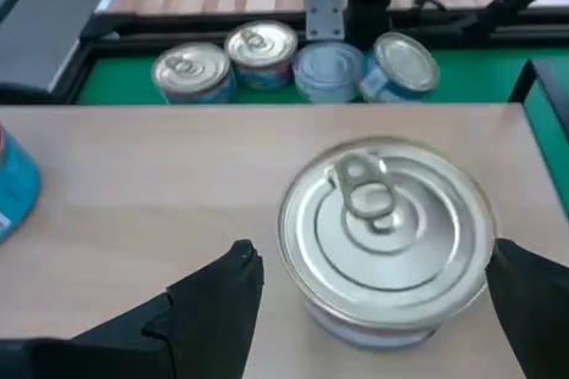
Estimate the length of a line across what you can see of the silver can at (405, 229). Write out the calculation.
Physical size: about 8.4 cm
Edge pixels: (296, 284), (482, 191)
Size in the image = sqrt((482 - 296)^2 + (284 - 191)^2) = 208 px
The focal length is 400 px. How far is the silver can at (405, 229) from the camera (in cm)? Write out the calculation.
Depth = focal length * physical size / size in the image = 400 * 8.4 / 208 = 16.2 cm
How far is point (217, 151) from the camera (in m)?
0.233
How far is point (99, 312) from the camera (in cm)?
17.5
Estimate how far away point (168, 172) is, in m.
0.222
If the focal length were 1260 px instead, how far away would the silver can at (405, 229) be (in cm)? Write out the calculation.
Depth = focal length * physical size / size in the image = 1260 * 8.4 / 208 = 50.9 cm
